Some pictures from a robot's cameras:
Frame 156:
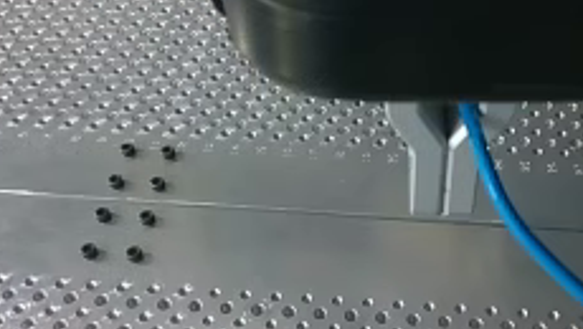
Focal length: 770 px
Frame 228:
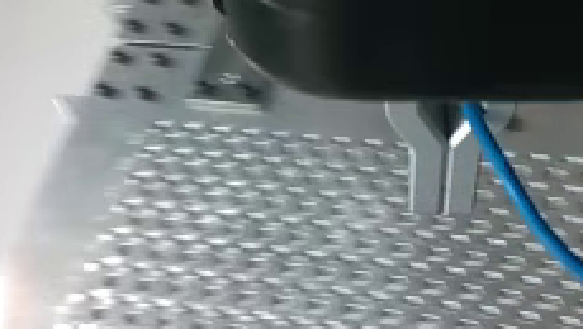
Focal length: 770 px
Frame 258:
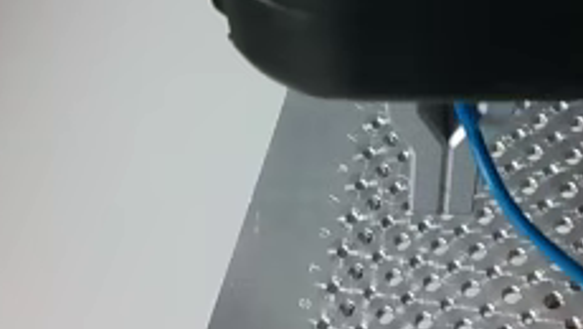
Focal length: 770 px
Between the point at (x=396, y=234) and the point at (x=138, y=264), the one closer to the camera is the point at (x=396, y=234).
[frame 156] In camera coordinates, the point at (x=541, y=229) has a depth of 52 centimeters.
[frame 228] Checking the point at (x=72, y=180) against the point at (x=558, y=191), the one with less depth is the point at (x=558, y=191).
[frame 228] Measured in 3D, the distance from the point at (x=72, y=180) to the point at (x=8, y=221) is 95 centimeters.
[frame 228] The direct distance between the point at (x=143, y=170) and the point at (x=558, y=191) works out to 25 centimeters.
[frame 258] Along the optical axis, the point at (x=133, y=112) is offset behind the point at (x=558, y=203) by 105 centimeters.
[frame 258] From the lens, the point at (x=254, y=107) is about 135 centimeters away.
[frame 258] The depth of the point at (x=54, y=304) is 127 centimeters.
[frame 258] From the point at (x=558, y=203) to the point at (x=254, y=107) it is 100 centimeters.
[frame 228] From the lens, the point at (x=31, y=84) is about 158 centimeters away.
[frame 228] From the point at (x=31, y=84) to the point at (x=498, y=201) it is 132 centimeters.
